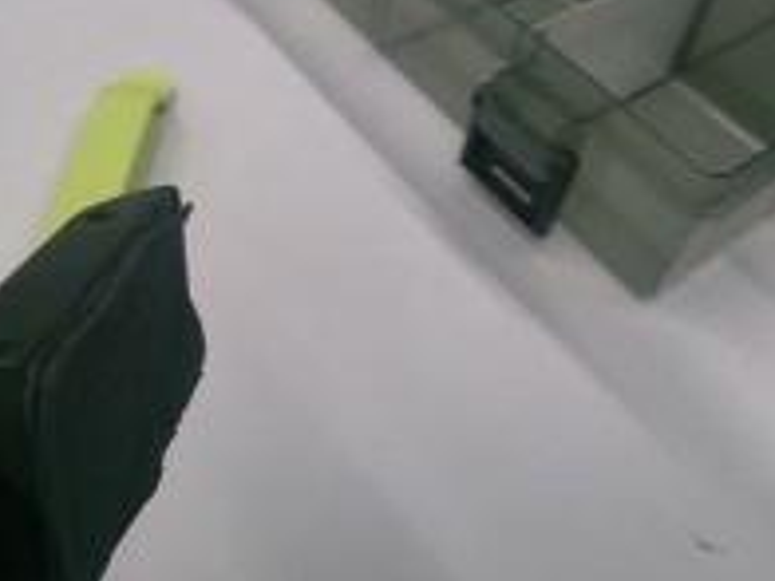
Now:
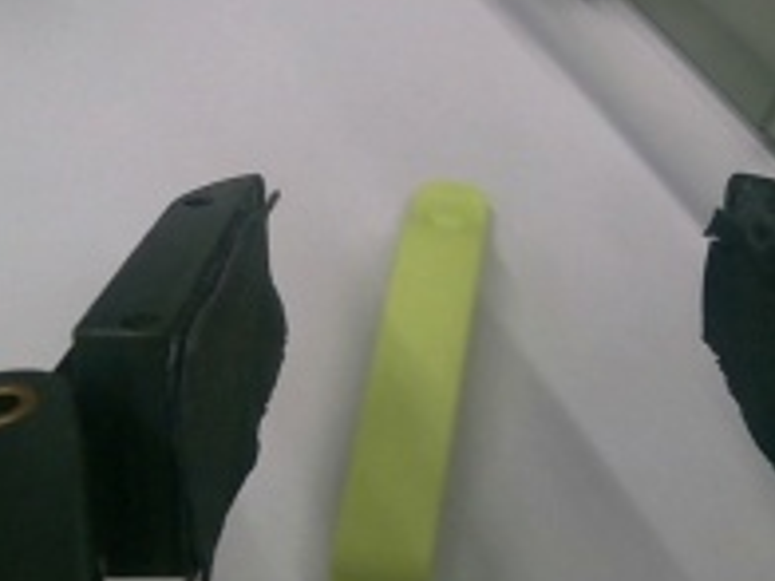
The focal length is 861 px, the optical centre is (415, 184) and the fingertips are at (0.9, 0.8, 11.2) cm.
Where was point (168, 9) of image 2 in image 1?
out of view
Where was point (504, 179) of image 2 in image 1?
[189, 72]
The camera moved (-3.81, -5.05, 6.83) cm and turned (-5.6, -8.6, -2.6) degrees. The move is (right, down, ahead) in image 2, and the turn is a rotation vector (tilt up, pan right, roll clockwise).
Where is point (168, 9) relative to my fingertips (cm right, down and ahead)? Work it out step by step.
Match in image 1: out of view, so can't triangulate
Depth by eye ≈ 17.3 cm
Right of the camera = (x - centre x) * depth / focal length = (168 - 415) * 17.3 / 861 = -5.0 cm
Down from the camera = (y - centre y) * depth / focal length = (9 - 184) * 17.3 / 861 = -3.5 cm
From the fingertips = (right, down, depth) - fingertips = (-5.0, -3.5, 17.3) - (0.9, 0.8, 11.2) = (-5.9, -4.3, 6.1) cm
Is that point where the fingertips would close? no
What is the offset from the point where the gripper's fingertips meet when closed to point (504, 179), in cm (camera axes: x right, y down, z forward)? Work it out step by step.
Match in image 1: (189, 72)
Lens distortion: small
Corrected for the turn = (189, 72) rotated by (5.6, 8.6, 2.6) degrees = (327, -18)
Disparity in y = -18 - 179 = -197 px
Pixels from centre = -18 - 184 = -202 px
Depth = (focal length * move down - pixels from centre * move ahead) / disparity = (861 * (-5.05) - (-202) * 6.83) / (-197) = (-4348.05 - (-1379.66)) / (-197) = -2968.39 / (-197) = 15.1 cm
Right of the camera = (x - centre x) * depth / focal length = (504 - 415) * 15.1 / 861 = 1.6 cm
Down from the camera = (y - centre y) * depth / focal length = (179 - 184) * 15.1 / 861 = -0.1 cm
From the fingertips = (right, down, depth) - fingertips = (1.6, -0.1, 15.1) - (0.9, 0.8, 11.2) = (0.7, -0.9, 3.9) cm
Is that point where the fingertips would close? no
